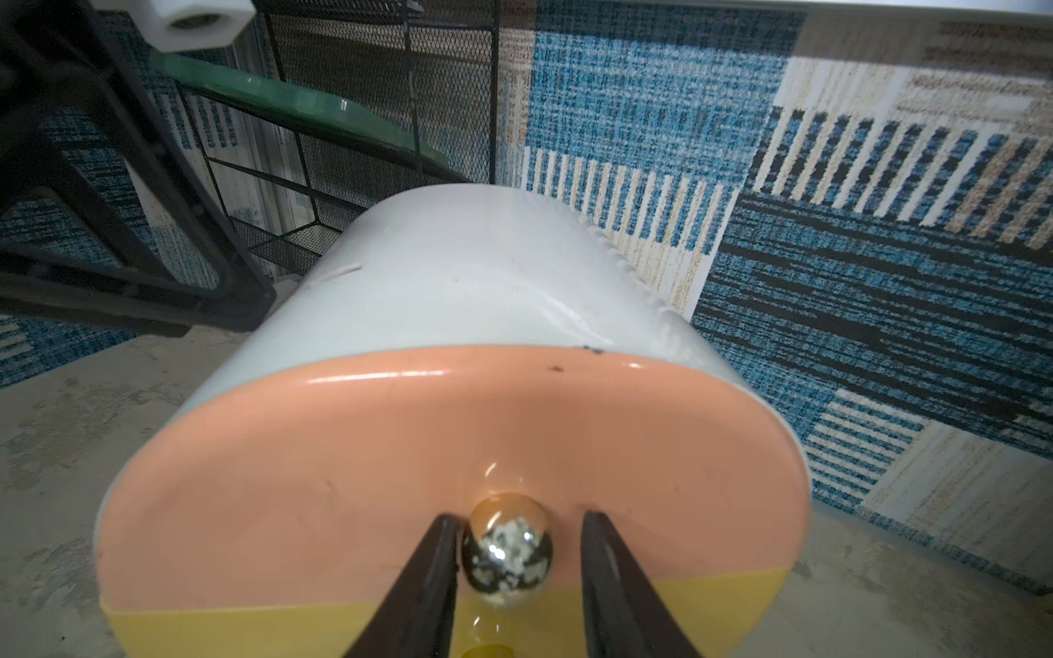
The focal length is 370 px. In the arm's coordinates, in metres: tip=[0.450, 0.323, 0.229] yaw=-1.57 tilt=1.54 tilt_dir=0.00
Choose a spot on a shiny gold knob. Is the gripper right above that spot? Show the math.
Shiny gold knob: pixel (506, 549)
Spot straight below the gripper: (522, 536)
Error right in the picture ≈ -0.004 m
Error up in the picture ≈ -0.008 m
Picture right, in the arm's axes = (cos(yaw), sin(yaw)) = (cos(-1.57), sin(-1.57)) = (0.001, -1.000)
Picture up, in the arm's axes = (-sin(yaw), cos(yaw)) = (1.000, 0.001)
Move = error right × picture right + error up × picture up = -0.004 × (0.001, -1.000) + (-0.008) × (1.000, 0.001) = (-0.008, 0.004) m
Target = tip + move = (0.450, 0.323) + (-0.008, 0.004) = (0.442, 0.327) m
Distance to move = √((-0.008)² + 0.004²) = 0.009 m
Lined up (within 0.02 m)? 0.009 < 0.02, so yes
